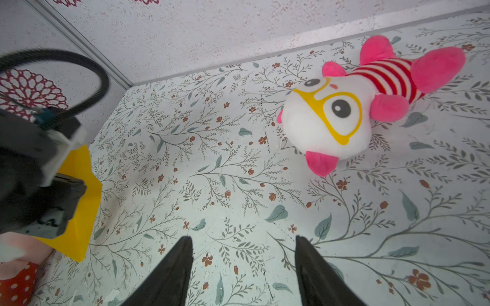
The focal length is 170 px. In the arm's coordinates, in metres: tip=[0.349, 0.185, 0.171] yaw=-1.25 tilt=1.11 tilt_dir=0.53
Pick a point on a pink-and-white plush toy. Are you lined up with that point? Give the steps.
Pink-and-white plush toy: pixel (330, 106)
Spot straight below the gripper: (292, 261)
Gap right in the picture ≈ 0.082 m
Gap up in the picture ≈ 0.138 m
Picture right, in the arm's axes = (cos(yaw), sin(yaw)) = (cos(-1.25), sin(-1.25)) = (0.315, -0.949)
Picture up, in the arm's axes = (-sin(yaw), cos(yaw)) = (0.949, 0.315)
Move = gap right × picture right + gap up × picture up = 0.082 × (0.315, -0.949) + 0.138 × (0.949, 0.315) = (0.157, -0.034) m
New position = tip + move = (0.349, 0.185) + (0.157, -0.034) = (0.506, 0.151) m
Length of the move = √(0.157² + (-0.034)²) = 0.161 m
Lined up (within 0.02 m)? 0.161 ≥ 0.02, so no
